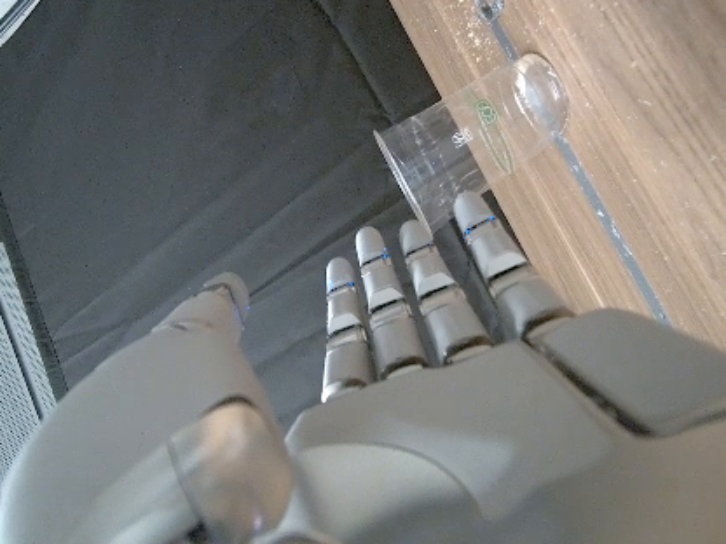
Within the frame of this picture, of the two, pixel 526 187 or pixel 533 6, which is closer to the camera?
pixel 533 6

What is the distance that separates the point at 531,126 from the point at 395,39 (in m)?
0.415

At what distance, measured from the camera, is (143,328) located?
0.669m

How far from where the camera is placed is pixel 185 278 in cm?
65.9

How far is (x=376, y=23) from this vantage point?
0.623 meters

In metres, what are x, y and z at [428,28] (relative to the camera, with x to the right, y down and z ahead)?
(0.078, -0.274, 0.483)

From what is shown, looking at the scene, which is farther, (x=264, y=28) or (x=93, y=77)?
(x=93, y=77)

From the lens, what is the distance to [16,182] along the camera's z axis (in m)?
0.766

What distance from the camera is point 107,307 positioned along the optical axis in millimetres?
689

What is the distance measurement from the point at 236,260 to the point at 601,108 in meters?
0.538

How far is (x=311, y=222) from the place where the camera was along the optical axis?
619mm

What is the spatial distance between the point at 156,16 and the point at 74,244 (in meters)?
0.436

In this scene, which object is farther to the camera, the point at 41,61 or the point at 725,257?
the point at 41,61

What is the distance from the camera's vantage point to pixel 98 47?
0.746 m

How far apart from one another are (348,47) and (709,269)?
564 mm

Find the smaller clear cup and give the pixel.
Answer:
(470,129)

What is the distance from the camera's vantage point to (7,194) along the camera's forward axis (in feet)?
2.526

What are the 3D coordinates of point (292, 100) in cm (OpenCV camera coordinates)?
(-12.0, -26.4, 64.1)
